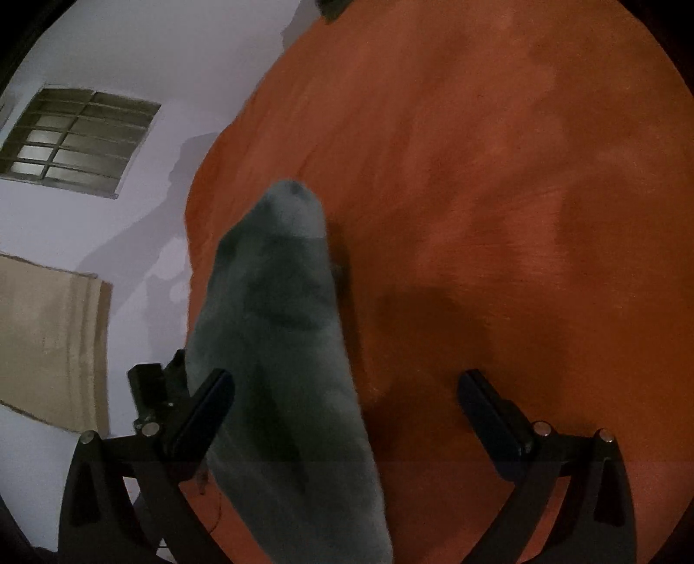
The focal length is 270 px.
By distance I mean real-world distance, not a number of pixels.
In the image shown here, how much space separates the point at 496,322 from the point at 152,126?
1485mm

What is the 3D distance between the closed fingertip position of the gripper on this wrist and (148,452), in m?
0.098

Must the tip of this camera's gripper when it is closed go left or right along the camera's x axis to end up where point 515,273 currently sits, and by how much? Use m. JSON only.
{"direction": "right", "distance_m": 0.074}

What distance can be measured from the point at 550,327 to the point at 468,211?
0.069m

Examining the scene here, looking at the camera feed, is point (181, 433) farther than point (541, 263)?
No

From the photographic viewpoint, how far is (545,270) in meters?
0.089

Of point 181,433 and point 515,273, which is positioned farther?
point 515,273

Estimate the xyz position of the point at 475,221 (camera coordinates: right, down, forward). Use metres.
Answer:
(0.064, -0.036, 0.117)

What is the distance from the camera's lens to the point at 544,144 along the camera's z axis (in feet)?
0.281

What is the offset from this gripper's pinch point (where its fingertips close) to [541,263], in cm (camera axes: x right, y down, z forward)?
(8.3, -4.9, -3.9)

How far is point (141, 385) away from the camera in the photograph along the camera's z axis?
0.338 meters

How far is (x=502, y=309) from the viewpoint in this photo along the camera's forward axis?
103mm

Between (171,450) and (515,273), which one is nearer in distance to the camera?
(171,450)

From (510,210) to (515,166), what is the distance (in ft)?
0.079

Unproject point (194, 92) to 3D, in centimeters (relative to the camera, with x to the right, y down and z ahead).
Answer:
(-67.1, -89.5, 78.8)

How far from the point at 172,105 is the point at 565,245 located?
145.0 cm

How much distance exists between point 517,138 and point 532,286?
0.076 meters

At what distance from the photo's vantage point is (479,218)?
4.54 inches

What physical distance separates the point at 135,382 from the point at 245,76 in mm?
1140

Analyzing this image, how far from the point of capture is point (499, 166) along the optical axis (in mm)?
106

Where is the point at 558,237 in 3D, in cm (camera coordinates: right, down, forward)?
(9.0, -2.3, 8.4)

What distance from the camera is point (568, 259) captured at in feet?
0.263

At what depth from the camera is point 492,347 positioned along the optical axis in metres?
0.104

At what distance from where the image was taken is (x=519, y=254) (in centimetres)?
9.9
